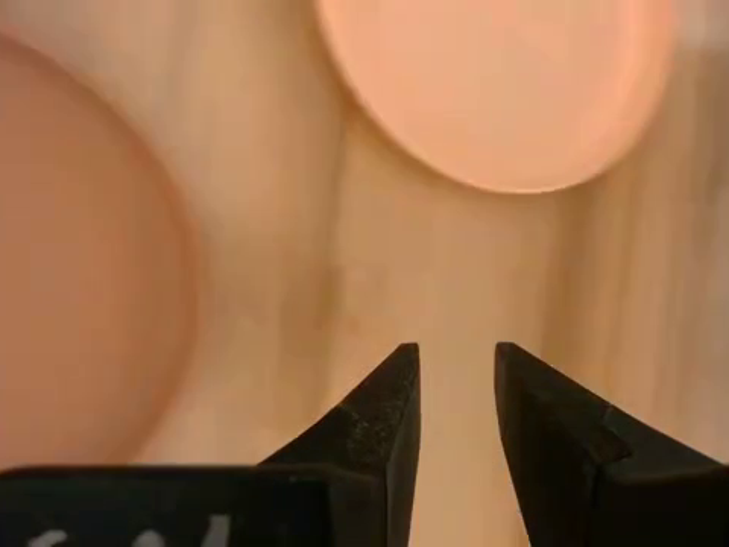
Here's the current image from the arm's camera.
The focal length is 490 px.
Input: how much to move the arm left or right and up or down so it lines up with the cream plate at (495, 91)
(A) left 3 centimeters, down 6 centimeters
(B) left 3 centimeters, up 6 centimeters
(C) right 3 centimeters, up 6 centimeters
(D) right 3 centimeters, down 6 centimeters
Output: C
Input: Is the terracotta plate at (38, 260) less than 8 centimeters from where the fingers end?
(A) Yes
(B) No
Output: B
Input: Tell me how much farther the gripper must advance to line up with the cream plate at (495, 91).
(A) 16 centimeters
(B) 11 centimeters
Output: A
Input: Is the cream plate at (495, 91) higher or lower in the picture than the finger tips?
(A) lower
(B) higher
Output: B
